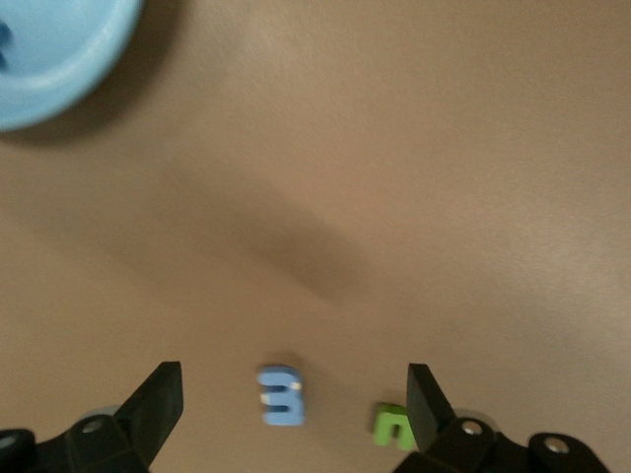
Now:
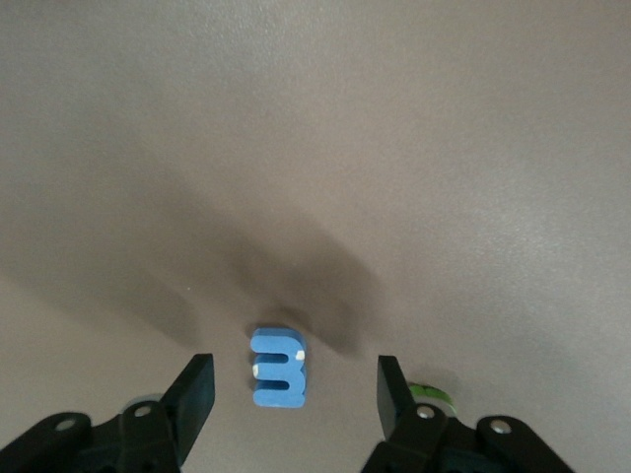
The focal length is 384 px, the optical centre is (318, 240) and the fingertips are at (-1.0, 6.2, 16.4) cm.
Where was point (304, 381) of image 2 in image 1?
[302, 405]
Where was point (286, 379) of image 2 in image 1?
[288, 404]
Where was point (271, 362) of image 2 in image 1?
[275, 392]
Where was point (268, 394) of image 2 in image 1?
[274, 416]
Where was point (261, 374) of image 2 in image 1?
[268, 401]
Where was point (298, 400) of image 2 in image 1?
[299, 419]
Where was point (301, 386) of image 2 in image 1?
[300, 409]
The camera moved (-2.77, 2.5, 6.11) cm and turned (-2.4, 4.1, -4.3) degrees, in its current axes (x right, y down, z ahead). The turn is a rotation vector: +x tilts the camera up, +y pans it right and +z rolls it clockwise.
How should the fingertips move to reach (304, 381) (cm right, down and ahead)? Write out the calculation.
Same point in image 1: (302, 405)
Lens distortion: small
Corrected for the turn = (302, 405) rotated by (2.4, -4.1, 4.3) degrees = (263, 385)
Parallax in x = 263 − 304 = -41 px
Pixels from centre = 263 − 318 = -55 px
Depth = (focal length × move right − pixels from centre × move ahead) / parallax = (384 × (-2.77) − (-55) × 6.11) / (-41) = (-1063.68 − (-336.05)) / (-41) = -727.63 / (-41) = 17.7 cm
Right of the camera = (x − centre x) × depth / focal length = (304 − 318) × 17.7 / 384 = -0.6 cm
Down from the camera = (y − centre y) × depth / focal length = (381 − 240) × 17.7 / 384 = 6.5 cm
From the fingertips = (right, down, depth) − fingertips = (-0.6, 6.5, 17.7) − (-1.0, 6.2, 16.4) = (0.4, 0.3, 1.3) cm
Between the fingers? maybe
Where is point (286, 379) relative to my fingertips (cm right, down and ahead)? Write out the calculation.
Same point in image 1: (288, 404)
Lens distortion: small
Corrected for the turn = (288, 404) rotated by (2.4, -4.1, 4.3) degrees = (249, 383)
Parallax in x = 249 − 286 = -37 px
Pixels from centre = 249 − 318 = -69 px
Depth = (focal length × move right − pixels from centre × move ahead) / parallax = (384 × (-2.77) − (-69) × 6.11) / (-37) = (-1063.68 − (-421.59)) / (-37) = -642.09 / (-37) = 17.4 cm
Right of the camera = (x − centre x) × depth / focal length = (286 − 318) × 17.4 / 384 = -1.4 cm
Down from the camera = (y − centre y) × depth / focal length = (379 − 240) × 17.4 / 384 = 6.3 cm
From the fingertips = (right, down, depth) − fingertips = (-1.4, 6.3, 17.4) − (-1.0, 6.2, 16.4) = (-0.4, 0.1, 1.0) cm
Between the fingers? maybe
